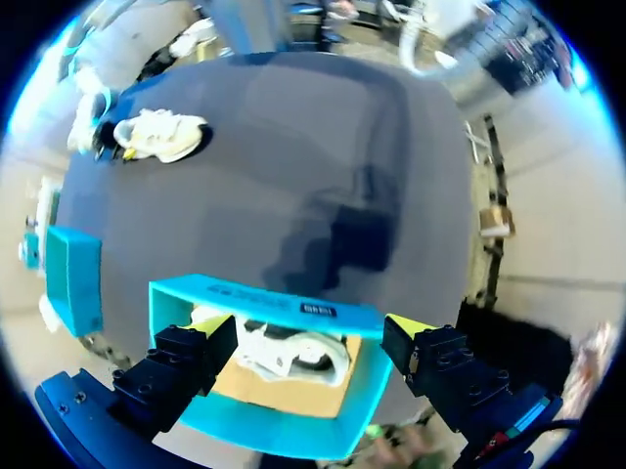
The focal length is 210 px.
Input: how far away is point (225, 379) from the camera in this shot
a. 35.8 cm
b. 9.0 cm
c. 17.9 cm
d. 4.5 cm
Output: a
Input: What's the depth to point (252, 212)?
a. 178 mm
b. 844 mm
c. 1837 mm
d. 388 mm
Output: d
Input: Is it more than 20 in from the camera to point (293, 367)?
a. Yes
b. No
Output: b
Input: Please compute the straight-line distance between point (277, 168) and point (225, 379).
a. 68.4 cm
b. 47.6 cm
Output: b
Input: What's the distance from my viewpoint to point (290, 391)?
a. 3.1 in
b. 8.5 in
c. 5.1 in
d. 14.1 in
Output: d
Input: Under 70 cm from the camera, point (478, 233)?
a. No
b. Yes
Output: a
